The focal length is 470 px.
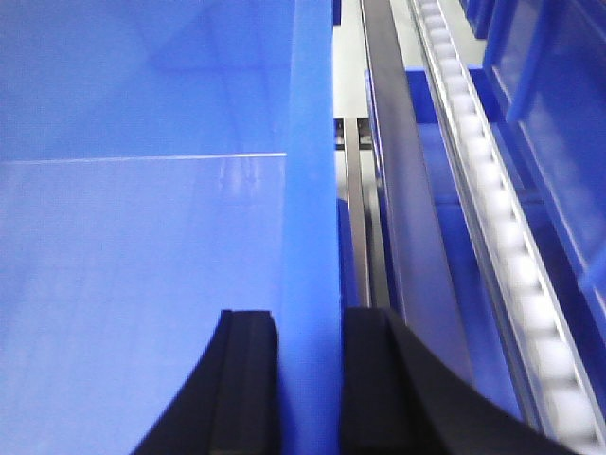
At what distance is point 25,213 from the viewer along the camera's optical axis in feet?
1.074

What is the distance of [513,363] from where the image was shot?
0.339m

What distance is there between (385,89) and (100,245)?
309 millimetres

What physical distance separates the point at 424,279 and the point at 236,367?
263mm

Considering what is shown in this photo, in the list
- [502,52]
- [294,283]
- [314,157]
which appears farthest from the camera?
[502,52]

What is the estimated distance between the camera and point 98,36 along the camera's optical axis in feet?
0.821

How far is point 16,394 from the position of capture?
0.871 feet

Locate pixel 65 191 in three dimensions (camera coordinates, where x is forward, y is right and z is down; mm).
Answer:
(334, -167, -15)

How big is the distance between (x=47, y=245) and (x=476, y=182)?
362mm

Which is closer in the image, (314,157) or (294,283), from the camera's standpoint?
(294,283)

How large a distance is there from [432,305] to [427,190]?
0.111 meters

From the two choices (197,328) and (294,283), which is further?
(197,328)

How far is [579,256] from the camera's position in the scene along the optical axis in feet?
1.096

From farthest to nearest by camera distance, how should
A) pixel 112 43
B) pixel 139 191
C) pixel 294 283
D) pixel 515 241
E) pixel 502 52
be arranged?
pixel 502 52 → pixel 515 241 → pixel 139 191 → pixel 112 43 → pixel 294 283

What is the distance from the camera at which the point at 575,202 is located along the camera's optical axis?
0.350 m

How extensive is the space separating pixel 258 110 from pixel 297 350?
220mm

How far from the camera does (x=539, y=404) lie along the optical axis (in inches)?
12.22

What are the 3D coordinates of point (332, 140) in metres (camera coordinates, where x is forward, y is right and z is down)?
(0.169, 0.011, -0.026)

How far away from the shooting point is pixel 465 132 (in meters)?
0.492

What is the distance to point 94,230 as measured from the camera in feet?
1.036

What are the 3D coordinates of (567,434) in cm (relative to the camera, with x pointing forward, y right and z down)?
(29.2, 16.3, 13.8)

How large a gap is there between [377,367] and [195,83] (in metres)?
0.233

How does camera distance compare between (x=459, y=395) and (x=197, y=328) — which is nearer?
(x=459, y=395)
